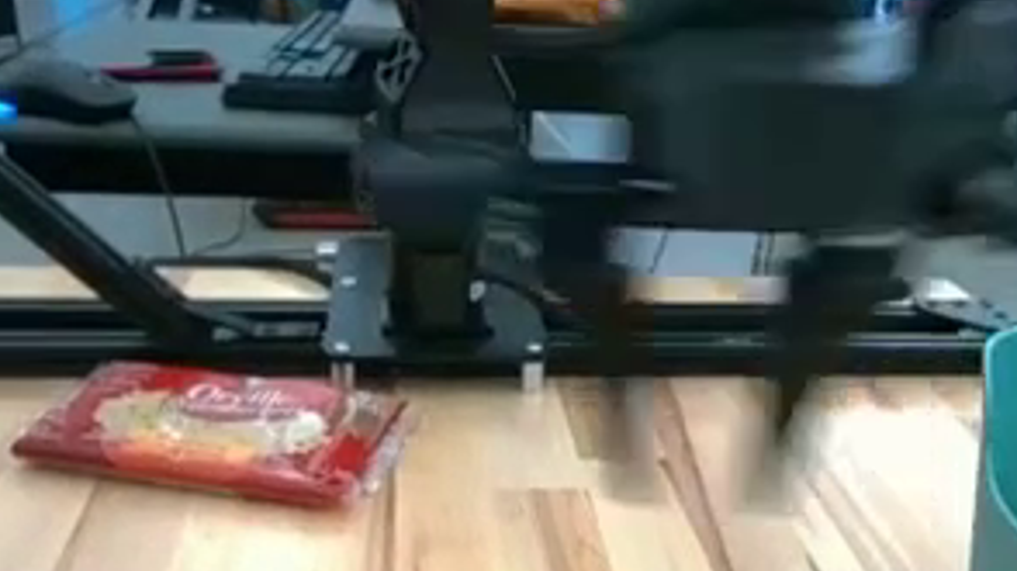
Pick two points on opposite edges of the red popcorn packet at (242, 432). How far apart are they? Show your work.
Actual size ≈ 16.6 cm
Endpoints: (60, 405), (392, 455)
Apparent size = √((392 - 60)² + (455 - 405)²) = 336 px
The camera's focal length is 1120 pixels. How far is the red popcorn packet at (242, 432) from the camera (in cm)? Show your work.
Distance from the camera = focal length × actual size / apparent size = 1120 × 16.6 / 336 = 55.3 cm
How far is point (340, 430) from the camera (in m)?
0.555
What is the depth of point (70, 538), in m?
0.474
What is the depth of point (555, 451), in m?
0.577
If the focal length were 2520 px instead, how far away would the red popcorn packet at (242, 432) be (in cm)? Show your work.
Distance from the camera = focal length × actual size / apparent size = 2520 × 16.6 / 336 = 124.5 cm
